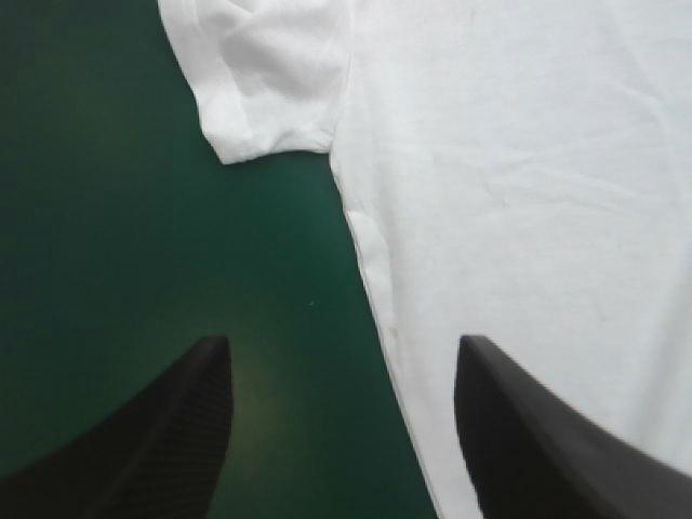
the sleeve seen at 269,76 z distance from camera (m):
0.28
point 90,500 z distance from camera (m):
0.06
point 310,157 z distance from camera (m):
0.28
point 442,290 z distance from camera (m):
0.27
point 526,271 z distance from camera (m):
0.26
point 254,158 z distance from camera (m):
0.29
